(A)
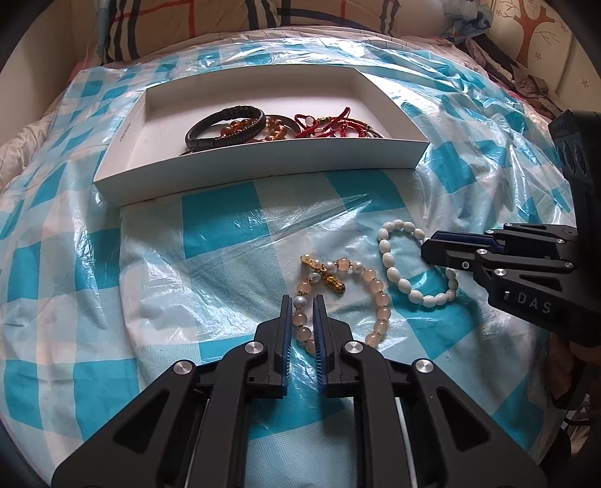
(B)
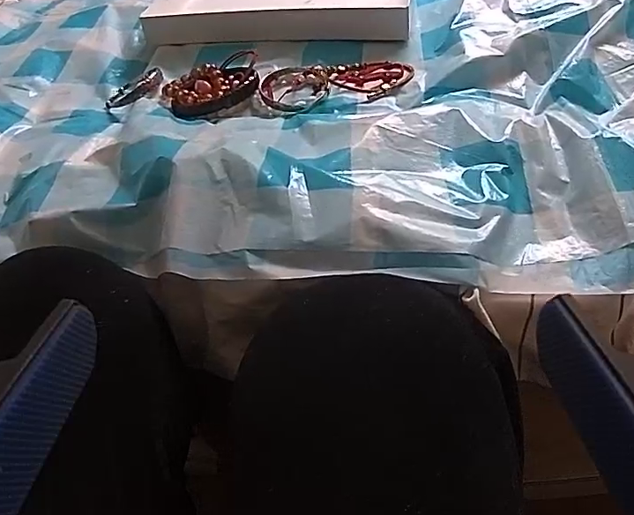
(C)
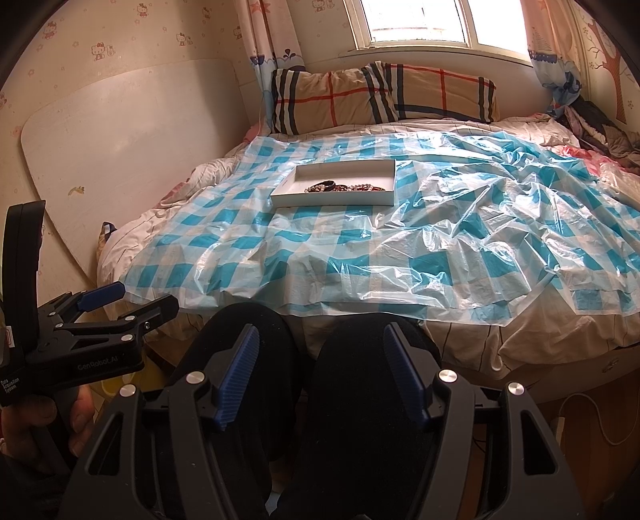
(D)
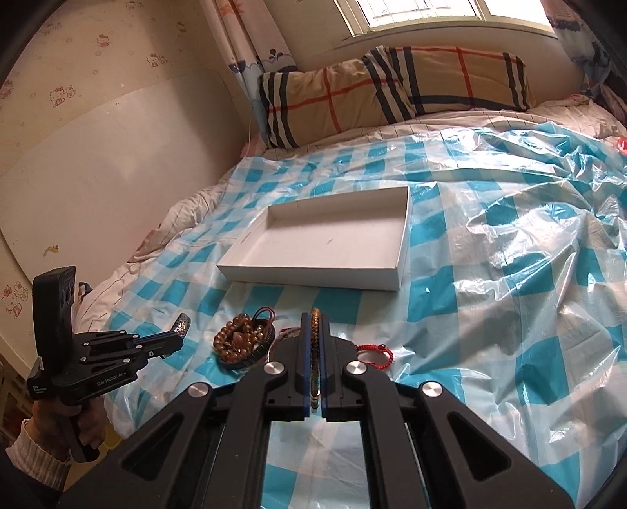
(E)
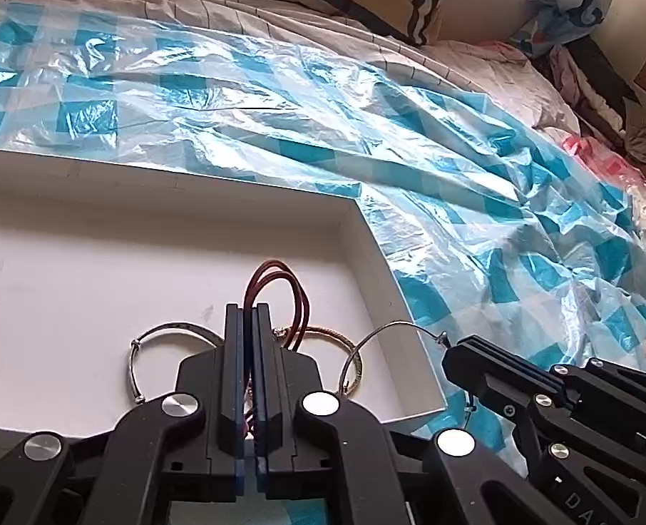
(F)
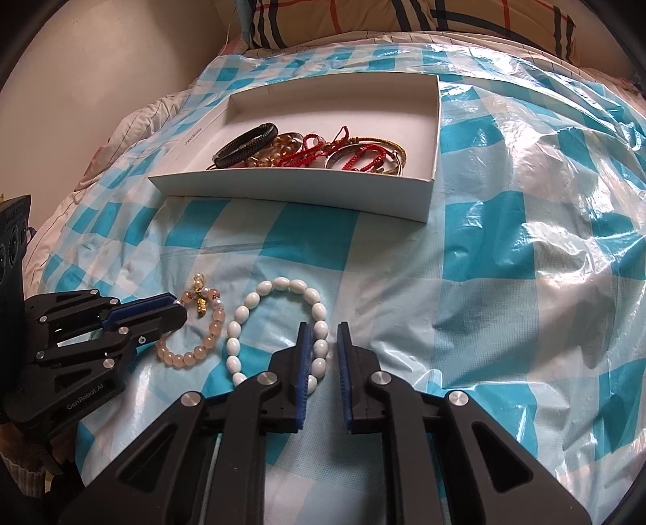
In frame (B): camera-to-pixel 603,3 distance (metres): 0.43
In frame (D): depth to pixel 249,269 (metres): 0.35
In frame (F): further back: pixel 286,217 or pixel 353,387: pixel 286,217
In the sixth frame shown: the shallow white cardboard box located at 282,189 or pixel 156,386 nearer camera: pixel 156,386
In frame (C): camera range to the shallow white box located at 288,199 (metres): 0.56
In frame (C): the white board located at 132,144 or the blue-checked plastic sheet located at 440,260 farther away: white board
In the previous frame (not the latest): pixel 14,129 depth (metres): 0.29
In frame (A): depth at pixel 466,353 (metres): 0.10
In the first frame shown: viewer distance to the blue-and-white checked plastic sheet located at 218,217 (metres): 0.15
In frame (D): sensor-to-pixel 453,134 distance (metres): 0.55
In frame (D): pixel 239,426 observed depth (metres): 0.05
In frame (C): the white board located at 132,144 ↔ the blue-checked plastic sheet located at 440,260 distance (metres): 1.08
